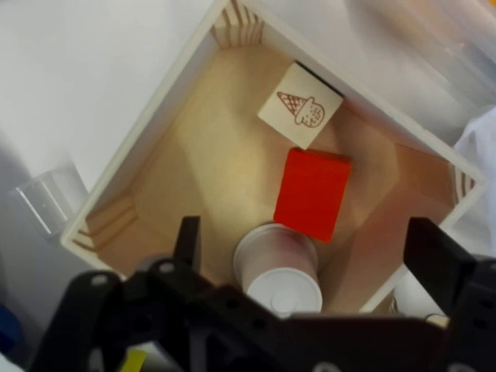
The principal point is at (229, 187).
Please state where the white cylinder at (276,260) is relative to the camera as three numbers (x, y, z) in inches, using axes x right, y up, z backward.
(0.9, -1.5, -7.5)

